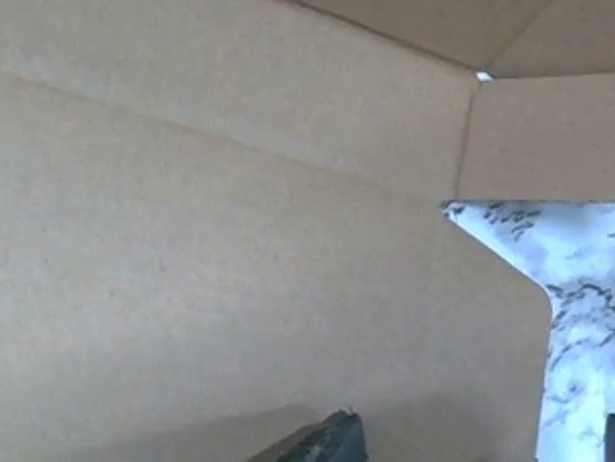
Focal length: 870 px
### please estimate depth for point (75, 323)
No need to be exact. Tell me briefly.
The distance from the camera to point (75, 323) is 15 centimetres.

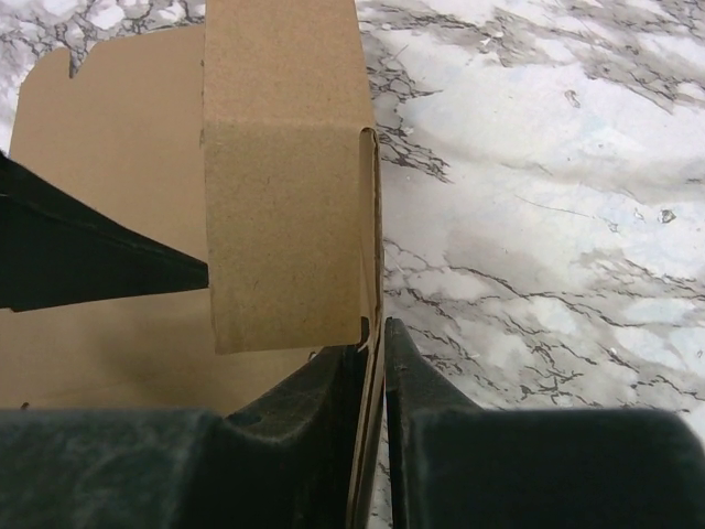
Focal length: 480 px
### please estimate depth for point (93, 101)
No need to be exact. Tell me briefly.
The distance from the camera to point (93, 101) is 29 centimetres.

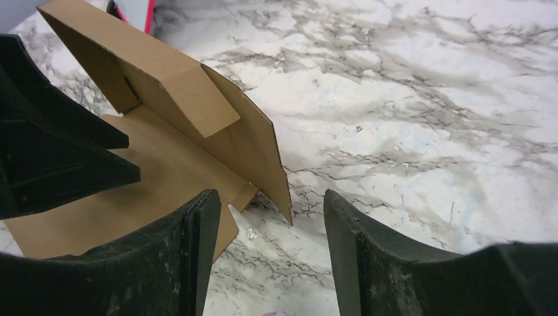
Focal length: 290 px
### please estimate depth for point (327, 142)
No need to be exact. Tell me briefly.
The distance from the camera to point (327, 142) is 28 centimetres.

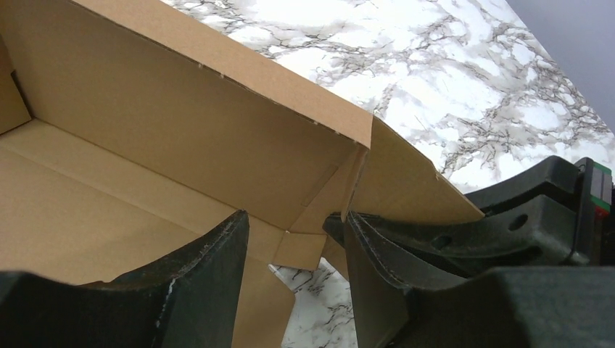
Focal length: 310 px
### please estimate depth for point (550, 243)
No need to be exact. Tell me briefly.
The distance from the camera to point (550, 243) is 10 centimetres.

